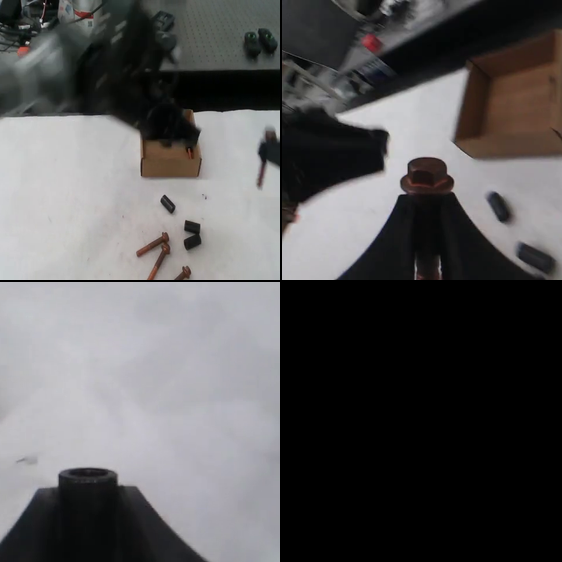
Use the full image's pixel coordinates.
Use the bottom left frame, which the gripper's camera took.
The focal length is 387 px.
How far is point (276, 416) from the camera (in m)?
0.373
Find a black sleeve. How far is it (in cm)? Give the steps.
Pixel: (88, 545)
Edges: (61, 535), (117, 535)
Span in pixels = 117 - 61 = 56 px
Physical span ~ 1.5 cm
Distance = focal length * physical span / span in pixels = 387 * 1.5 / 56 = 10.4 cm
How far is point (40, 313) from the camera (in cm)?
34.8
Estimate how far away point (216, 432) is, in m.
0.353
